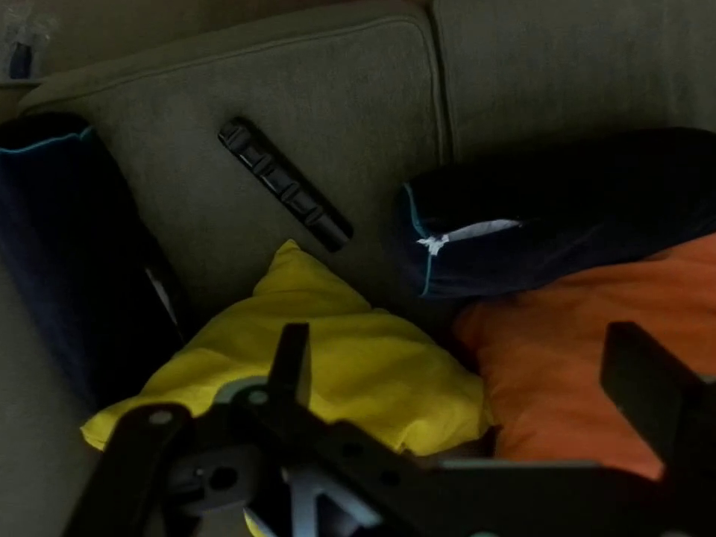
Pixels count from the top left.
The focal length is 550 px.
Of the point at 222,38 and the point at 224,443, which lies nearer to the camera? Answer: point at 224,443
please estimate depth for the point at 329,77
(Unit: cm) Answer: 70.4
Depth reading at the point at 0,393 in cm? Answer: 67.5
Depth estimate for the point at 435,144, please. (Unit: cm) Answer: 74.7
Checking: how far is the point at 236,355 from my camera right now in cm? Answer: 63.2
Please estimate how far the point at 329,77 lies from the point at 222,38. (Unit: cm) Answer: 15.1
Depth of the point at 415,139 from the viewer in cm? Answer: 73.9
